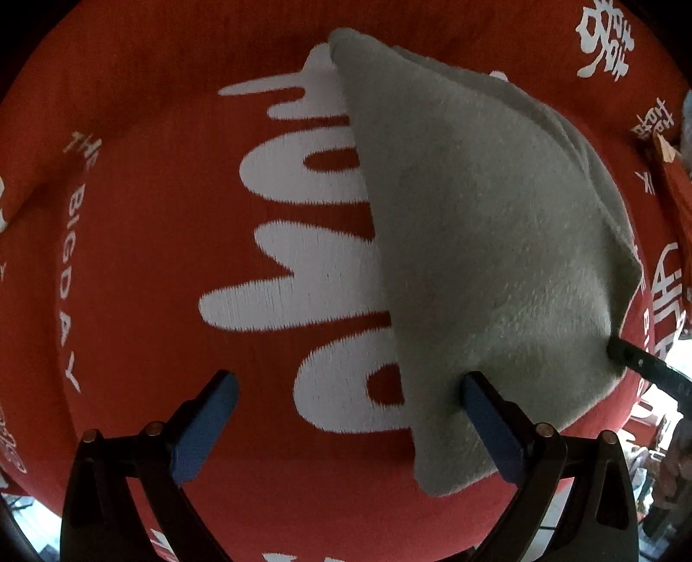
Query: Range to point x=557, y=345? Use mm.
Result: ~107mm.
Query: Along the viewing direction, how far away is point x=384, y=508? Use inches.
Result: ~5.1in.
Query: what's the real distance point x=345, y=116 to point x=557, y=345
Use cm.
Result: ~19.7cm.
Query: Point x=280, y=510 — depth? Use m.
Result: ~0.125m.
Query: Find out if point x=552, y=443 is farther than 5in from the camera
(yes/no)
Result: No.
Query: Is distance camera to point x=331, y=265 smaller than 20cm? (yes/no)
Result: Yes.
